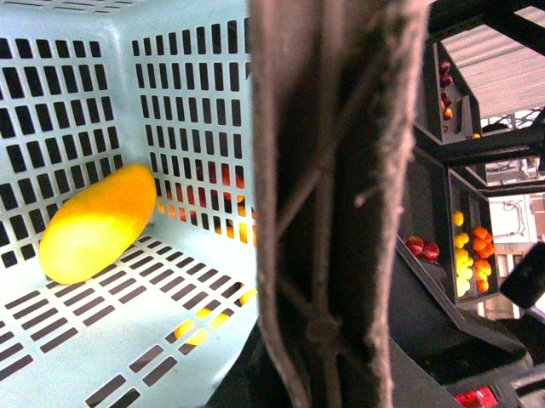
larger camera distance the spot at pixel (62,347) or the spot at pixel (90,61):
The spot at pixel (90,61)
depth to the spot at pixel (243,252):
296 mm
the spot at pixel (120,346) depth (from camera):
229 mm
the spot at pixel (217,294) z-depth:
275 mm
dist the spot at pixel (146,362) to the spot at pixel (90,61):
240 mm
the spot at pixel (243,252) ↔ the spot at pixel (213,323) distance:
69 mm
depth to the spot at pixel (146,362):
219 mm
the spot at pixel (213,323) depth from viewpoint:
249 mm
